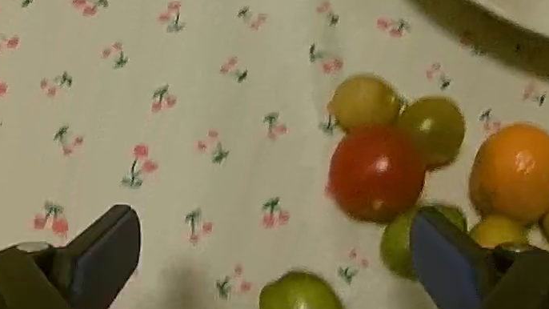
Operator: Looking at the picture, what's the actual width of the red tomato in cm?
Robot: 3.7 centimeters
Operator: the depth at the orange near 516,176 in cm?
Robot: 21.8 centimeters
Operator: What's the distance from my viewpoint to the red tomato in cm?
Robot: 21.5 centimeters
